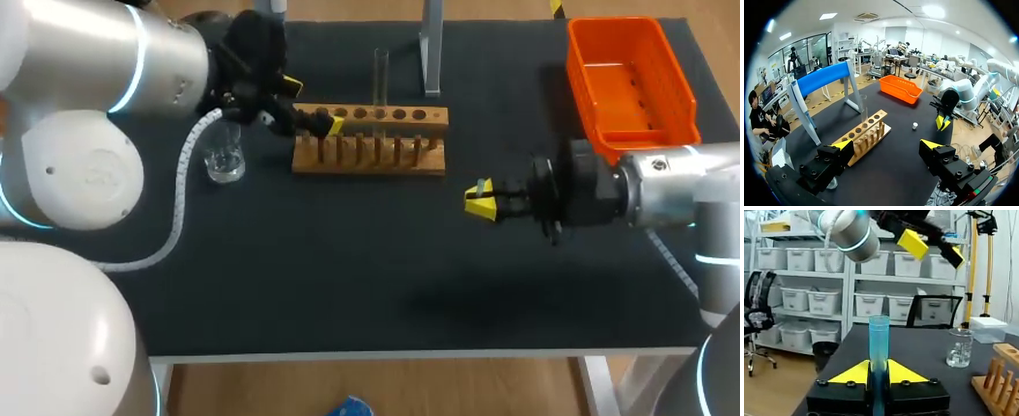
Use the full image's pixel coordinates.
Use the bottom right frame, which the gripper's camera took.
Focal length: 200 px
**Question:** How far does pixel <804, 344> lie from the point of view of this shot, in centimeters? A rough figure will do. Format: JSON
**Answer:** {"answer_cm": 205}

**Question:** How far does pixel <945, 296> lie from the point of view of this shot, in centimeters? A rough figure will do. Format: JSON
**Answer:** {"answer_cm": 145}

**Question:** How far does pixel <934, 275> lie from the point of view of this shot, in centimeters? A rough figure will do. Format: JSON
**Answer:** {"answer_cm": 191}

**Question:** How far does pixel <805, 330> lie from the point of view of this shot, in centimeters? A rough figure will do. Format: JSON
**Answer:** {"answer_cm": 206}

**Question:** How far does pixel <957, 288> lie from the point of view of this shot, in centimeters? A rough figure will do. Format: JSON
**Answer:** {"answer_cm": 222}

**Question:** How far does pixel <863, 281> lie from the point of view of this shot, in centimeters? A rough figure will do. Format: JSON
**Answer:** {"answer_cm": 228}

